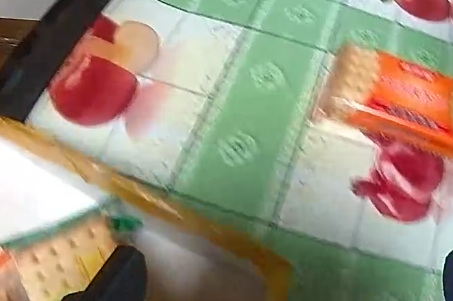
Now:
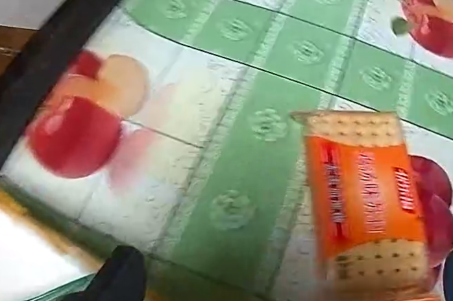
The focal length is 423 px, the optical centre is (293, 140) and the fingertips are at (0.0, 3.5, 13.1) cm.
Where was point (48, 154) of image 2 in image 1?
[68, 106]
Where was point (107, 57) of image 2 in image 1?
[121, 23]
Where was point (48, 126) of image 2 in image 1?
[68, 82]
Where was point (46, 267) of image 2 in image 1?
[69, 201]
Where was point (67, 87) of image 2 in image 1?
[86, 47]
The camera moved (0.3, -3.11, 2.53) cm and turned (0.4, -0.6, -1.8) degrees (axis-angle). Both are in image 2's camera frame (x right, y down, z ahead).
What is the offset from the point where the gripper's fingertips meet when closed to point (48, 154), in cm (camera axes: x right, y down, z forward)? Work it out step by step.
In image 1: (68, 106)
Lens distortion: too large to triangulate
Depth by eye ≈ 20.3 cm
Right of the camera ≈ -13.4 cm
Down from the camera ≈ 0.8 cm
Offset = (right, down, depth) − fingertips = (-13.4, 0.8, 20.3) − (0.0, 3.5, 13.1) = (-13.4, -2.7, 7.2) cm
Between the fingers? no
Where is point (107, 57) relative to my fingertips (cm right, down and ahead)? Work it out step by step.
In image 1: (121, 23)
Lens distortion: too large to triangulate
Depth by eye ≈ 24.2 cm
Right of the camera ≈ -11.6 cm
Down from the camera ≈ -5.2 cm
Offset = (right, down, depth) − fingertips = (-11.6, -5.2, 24.2) − (0.0, 3.5, 13.1) = (-11.6, -8.7, 11.1) cm
Between the fingers? no
